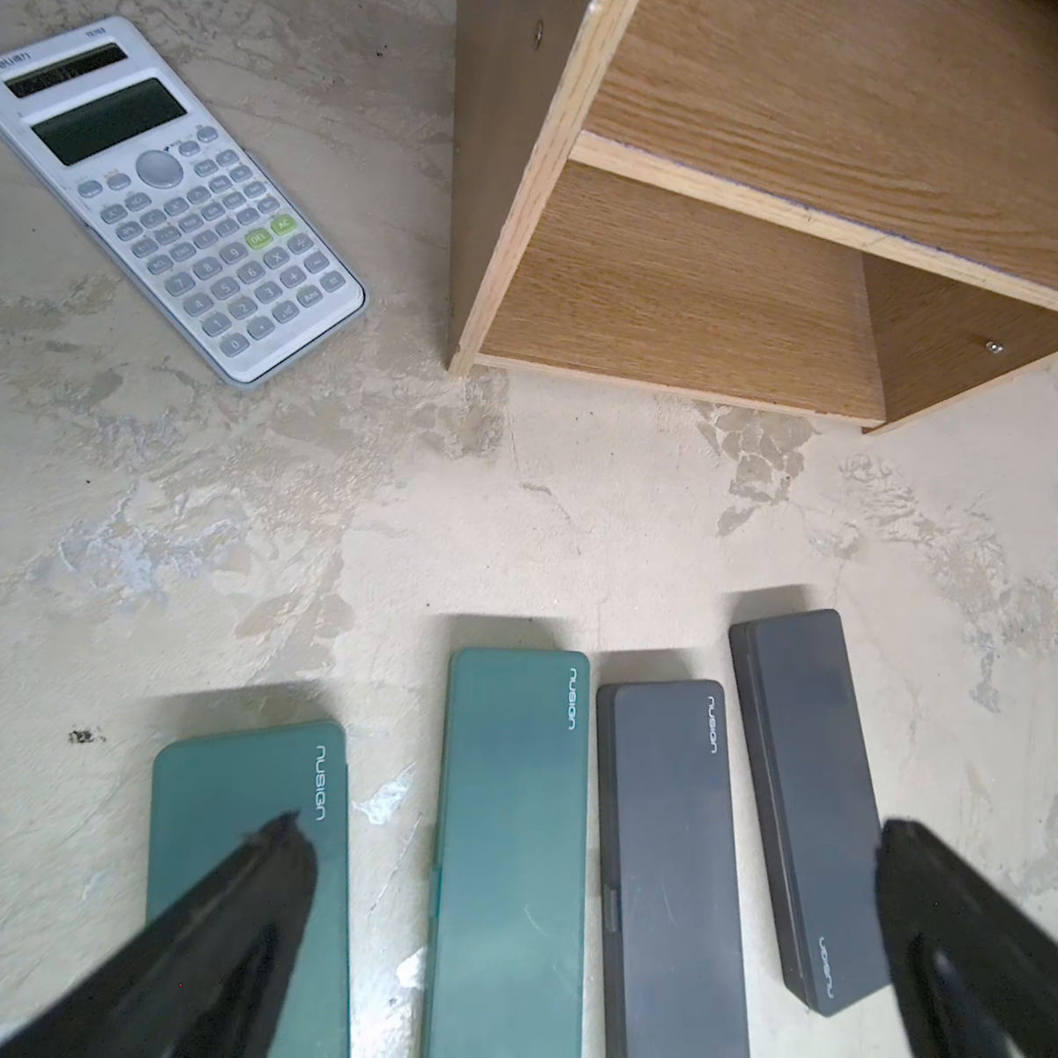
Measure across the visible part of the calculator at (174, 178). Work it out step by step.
Actual size ≈ 8.1 cm
Edge pixels: (101, 246), (226, 131)
Size in the image = √((226 − 101)² + (246 − 131)²) = 170 px
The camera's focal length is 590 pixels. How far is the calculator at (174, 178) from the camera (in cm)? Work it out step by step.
Depth = focal length × actual size / size in the image = 590 × 8.1 / 170 = 28.1 cm
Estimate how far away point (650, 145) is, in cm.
18.2
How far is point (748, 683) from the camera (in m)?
0.341
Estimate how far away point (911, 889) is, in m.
0.089
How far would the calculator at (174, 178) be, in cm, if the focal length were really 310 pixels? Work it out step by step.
Depth = focal length × actual size / size in the image = 310 × 8.1 / 170 = 14.8 cm
